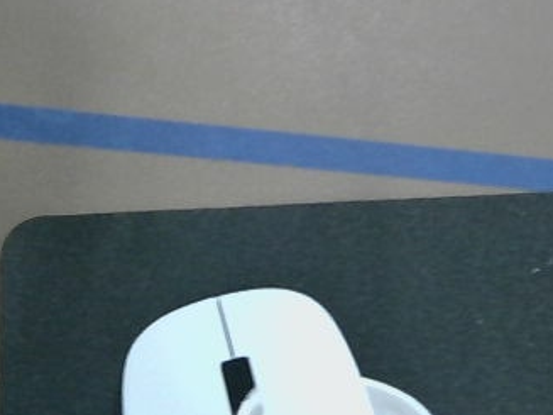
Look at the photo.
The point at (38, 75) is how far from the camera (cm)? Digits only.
23
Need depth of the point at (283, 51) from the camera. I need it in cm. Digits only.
25
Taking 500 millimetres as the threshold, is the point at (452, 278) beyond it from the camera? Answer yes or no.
no
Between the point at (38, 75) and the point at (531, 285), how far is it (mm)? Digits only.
164
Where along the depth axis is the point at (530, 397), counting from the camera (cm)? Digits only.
24
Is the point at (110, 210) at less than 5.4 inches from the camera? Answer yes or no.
no
